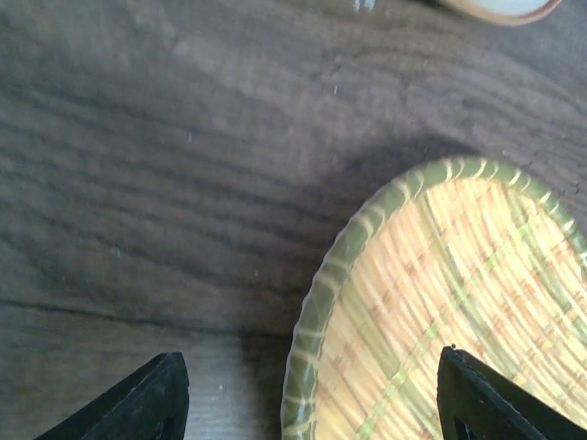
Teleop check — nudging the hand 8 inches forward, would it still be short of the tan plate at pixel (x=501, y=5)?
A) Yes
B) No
B
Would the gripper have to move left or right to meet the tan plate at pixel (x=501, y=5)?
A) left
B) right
B
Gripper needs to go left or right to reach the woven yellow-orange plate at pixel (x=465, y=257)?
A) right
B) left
A
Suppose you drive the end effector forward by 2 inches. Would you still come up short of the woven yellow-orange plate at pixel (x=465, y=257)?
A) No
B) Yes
B
